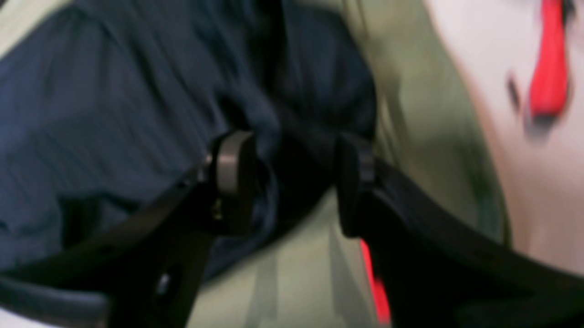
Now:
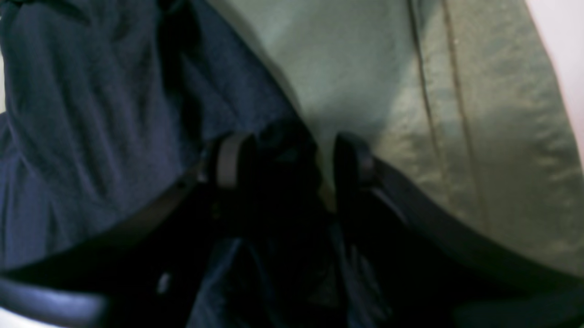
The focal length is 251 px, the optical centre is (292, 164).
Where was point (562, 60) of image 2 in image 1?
out of view
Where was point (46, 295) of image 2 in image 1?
on the gripper
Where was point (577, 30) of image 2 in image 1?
out of view
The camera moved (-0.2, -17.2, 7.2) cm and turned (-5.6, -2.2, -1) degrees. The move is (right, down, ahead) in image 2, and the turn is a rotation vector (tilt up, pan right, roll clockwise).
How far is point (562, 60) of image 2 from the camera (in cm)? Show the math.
Same point in image 1: out of view, so can't triangulate
Depth by eye ≈ 10.1 cm
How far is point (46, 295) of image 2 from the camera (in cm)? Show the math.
Same point in image 1: it moves with the camera, so can't triangulate
Depth by eye ≈ 4.2 cm
